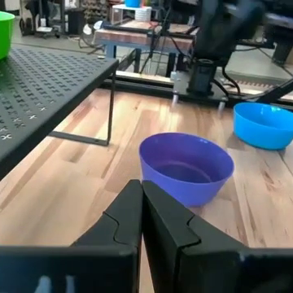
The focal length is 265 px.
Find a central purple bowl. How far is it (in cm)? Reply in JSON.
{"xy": [186, 166], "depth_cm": 39.5}
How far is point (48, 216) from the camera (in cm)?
29.7
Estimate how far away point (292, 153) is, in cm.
46.3
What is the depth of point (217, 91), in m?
0.639
